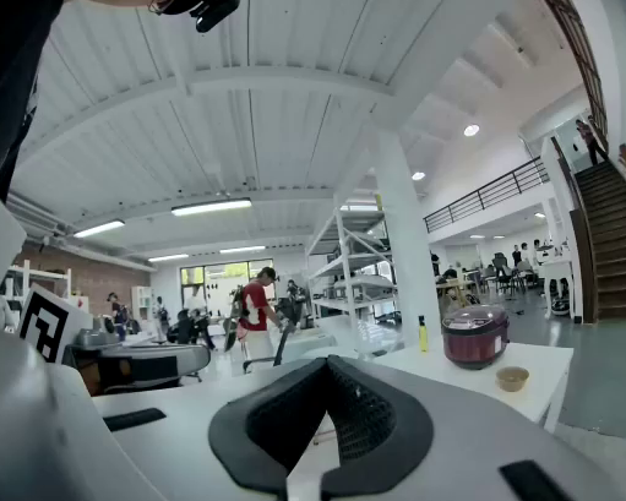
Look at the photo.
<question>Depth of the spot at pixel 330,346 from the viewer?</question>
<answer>1.87 m</answer>
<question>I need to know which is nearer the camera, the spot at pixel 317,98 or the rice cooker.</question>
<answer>the rice cooker</answer>
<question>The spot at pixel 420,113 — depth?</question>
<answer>4.58 m</answer>
